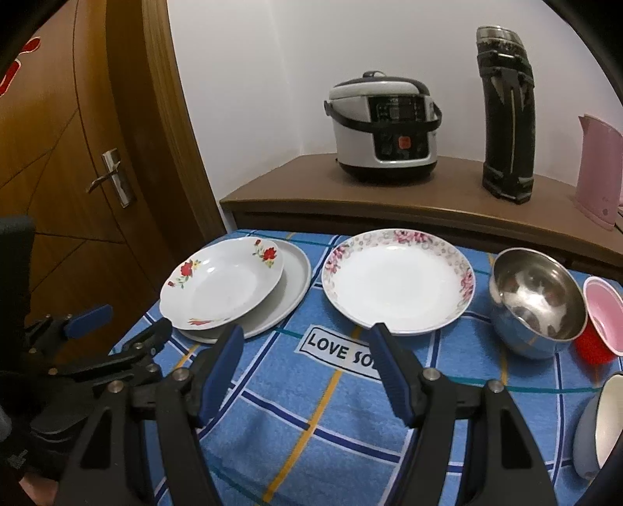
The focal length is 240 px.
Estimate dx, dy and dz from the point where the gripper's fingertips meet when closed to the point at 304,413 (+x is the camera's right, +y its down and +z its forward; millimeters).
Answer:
(-1, 83, 38)

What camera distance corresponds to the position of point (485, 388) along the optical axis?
0.203 ft

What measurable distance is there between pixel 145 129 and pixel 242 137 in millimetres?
244

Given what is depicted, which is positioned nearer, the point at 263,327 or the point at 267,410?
the point at 267,410

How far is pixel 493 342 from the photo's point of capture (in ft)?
0.561

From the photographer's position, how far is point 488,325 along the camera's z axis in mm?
187

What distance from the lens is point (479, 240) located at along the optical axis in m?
0.291

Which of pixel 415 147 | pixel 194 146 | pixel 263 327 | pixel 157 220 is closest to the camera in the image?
pixel 263 327

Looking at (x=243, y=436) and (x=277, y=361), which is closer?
(x=243, y=436)

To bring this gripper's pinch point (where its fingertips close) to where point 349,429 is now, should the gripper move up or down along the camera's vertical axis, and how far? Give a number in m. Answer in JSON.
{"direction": "down", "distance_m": 0.089}

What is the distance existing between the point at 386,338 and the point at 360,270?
0.634 ft

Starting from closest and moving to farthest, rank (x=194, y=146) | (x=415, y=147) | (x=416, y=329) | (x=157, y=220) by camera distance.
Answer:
(x=416, y=329)
(x=415, y=147)
(x=194, y=146)
(x=157, y=220)

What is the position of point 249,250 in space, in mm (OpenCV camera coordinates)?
(-80, -23, 340)

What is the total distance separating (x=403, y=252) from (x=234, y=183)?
0.421 meters

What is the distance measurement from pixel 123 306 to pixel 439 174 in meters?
0.821

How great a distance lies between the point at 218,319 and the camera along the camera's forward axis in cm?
24.2

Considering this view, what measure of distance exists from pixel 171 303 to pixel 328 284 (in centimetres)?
20.0

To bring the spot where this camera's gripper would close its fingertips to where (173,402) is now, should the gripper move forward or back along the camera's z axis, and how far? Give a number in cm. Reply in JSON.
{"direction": "back", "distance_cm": 7.1}

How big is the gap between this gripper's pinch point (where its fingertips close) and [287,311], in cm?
12.5

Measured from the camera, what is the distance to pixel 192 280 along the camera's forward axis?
32.0 centimetres

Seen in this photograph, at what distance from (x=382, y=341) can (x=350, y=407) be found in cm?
10.5

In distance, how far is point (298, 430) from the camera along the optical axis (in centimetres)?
15.5

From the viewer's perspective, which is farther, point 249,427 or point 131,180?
point 131,180

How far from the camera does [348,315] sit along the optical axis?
205 mm

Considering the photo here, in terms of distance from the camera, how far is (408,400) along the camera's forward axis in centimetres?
6.5

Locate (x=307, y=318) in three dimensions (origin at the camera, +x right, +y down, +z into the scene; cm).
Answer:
(0.3, 5.6, 25.0)

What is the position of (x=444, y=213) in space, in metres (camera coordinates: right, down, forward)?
(0.205, -0.077, 0.301)
